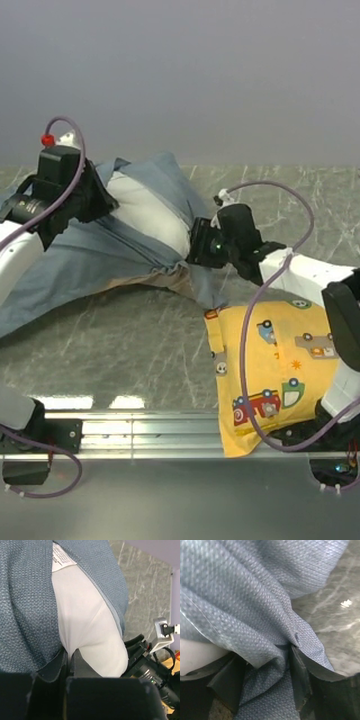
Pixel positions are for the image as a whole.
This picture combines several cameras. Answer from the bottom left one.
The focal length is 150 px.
1. Along the viewing direction, how far away is the spot at (54,626) (centimetres)? Number only.
12.7
2. How far away does the pillowcase located at (3,607) sit from the point where this was shot (centimetres)? Number only.
11.4
3. I want to know how far the spot at (162,573) is from the camera. Measure in centimetres. Number only.
69.4
